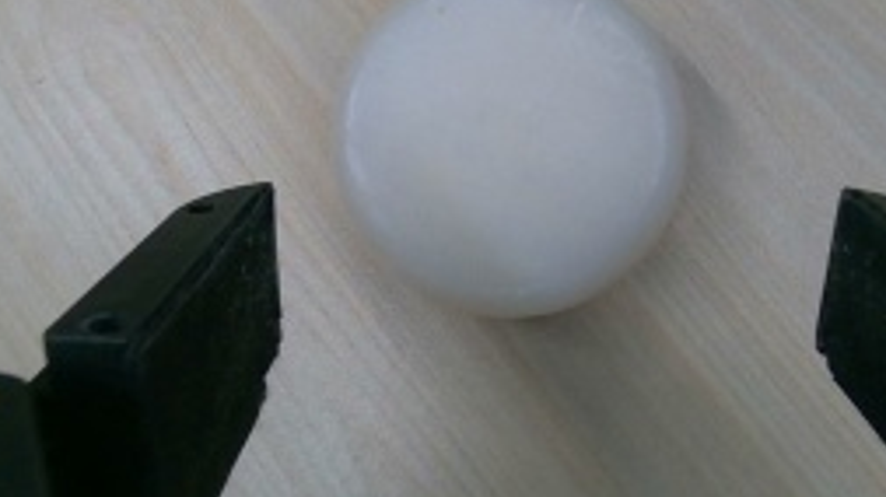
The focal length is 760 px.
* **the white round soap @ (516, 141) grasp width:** 0.06m.
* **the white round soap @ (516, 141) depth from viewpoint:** 0.13m.
